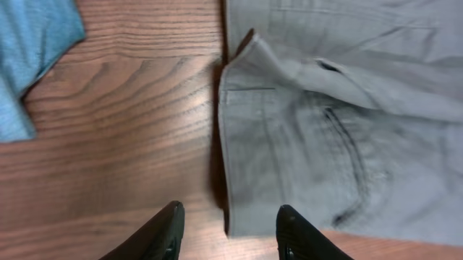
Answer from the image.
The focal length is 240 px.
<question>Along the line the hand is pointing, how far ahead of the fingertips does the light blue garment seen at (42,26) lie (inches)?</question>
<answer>4.1 inches</answer>
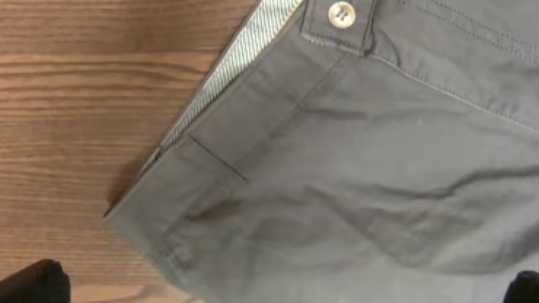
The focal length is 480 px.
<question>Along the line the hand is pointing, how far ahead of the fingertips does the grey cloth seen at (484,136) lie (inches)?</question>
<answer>7.8 inches</answer>
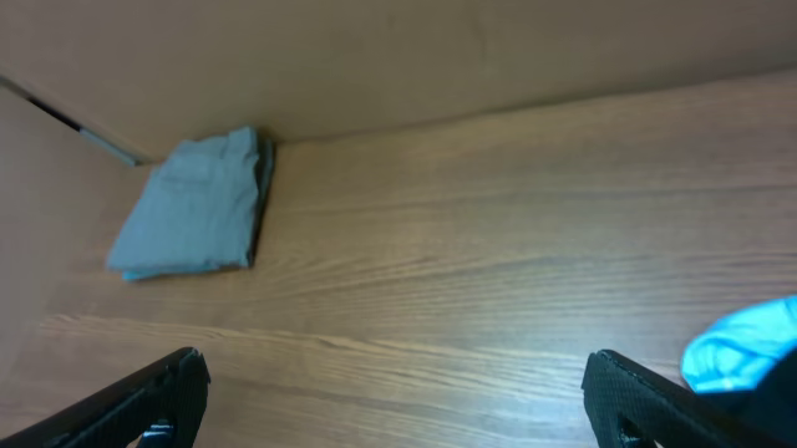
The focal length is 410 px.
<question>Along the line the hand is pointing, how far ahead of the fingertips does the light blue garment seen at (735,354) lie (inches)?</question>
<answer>8.9 inches</answer>
